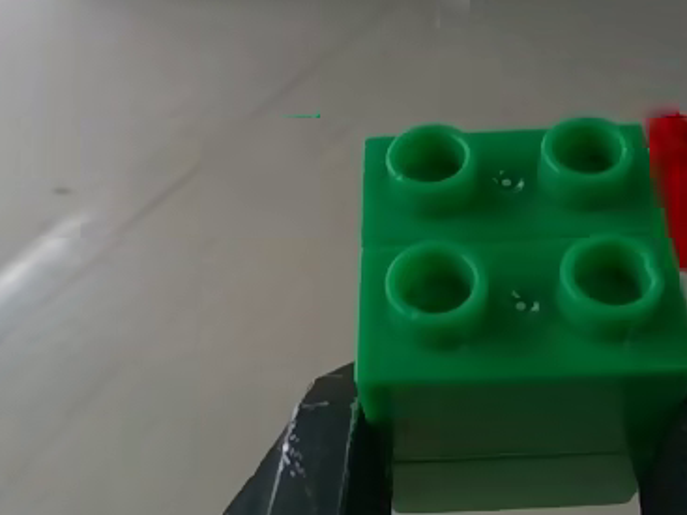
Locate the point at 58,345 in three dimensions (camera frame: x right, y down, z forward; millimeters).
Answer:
(-81, 26, 223)

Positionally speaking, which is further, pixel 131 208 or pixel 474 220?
pixel 131 208

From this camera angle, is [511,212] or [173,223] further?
[173,223]

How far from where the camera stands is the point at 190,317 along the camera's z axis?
0.227 m

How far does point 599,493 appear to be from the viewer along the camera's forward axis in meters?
0.088

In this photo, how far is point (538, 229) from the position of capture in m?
0.082

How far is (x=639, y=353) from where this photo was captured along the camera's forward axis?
0.229ft

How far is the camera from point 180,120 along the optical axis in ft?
0.987

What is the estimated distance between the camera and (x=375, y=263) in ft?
0.270

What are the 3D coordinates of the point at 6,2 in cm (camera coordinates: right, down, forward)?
(-15.5, -11.8, 37.8)

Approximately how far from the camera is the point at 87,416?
20.4cm

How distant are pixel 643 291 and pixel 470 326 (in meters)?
0.019

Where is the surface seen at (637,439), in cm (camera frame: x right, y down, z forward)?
(3.3, 2.0, 7.8)

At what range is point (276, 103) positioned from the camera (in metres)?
0.307

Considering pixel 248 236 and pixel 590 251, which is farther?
pixel 248 236

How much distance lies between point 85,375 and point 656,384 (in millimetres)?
178

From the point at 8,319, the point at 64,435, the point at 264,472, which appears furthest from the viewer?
the point at 8,319

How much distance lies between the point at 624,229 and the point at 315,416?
4.0cm

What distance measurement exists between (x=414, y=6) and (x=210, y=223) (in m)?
0.169

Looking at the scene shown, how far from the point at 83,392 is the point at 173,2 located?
22.7 cm

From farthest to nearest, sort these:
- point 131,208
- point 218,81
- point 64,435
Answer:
point 218,81, point 131,208, point 64,435

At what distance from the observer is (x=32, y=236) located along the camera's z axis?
0.843 ft
